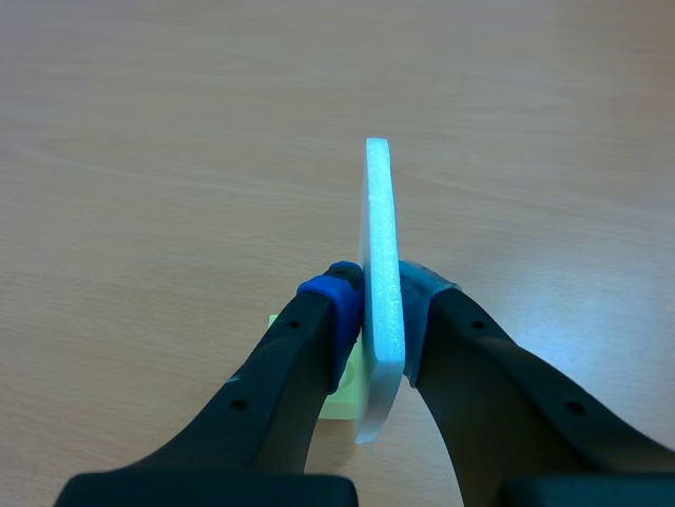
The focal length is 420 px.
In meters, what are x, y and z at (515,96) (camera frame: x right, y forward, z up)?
(0.116, 0.275, 0.111)

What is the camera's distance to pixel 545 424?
0.063 metres

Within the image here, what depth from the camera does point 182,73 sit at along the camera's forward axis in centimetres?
27.9

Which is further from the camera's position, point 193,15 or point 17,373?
point 193,15

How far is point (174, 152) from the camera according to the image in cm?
23.7

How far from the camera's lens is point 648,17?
340mm

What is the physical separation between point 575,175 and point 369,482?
19.9cm

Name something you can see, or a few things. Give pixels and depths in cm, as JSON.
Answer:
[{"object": "table", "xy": [591, 349], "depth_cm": 17.8}]

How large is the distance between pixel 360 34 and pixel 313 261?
0.682 feet

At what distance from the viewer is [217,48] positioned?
0.975 feet

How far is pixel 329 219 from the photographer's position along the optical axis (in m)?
0.213

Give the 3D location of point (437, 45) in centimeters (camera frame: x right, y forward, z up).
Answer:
(7.2, 30.7, 16.1)

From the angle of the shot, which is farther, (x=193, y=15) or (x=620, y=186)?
(x=193, y=15)

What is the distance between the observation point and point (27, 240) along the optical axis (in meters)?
0.201

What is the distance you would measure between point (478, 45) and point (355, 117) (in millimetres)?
128

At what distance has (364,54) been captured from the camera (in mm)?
297

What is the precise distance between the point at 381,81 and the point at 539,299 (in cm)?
17.7

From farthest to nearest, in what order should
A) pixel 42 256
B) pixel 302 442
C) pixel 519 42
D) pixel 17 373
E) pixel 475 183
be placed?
pixel 519 42
pixel 475 183
pixel 42 256
pixel 17 373
pixel 302 442
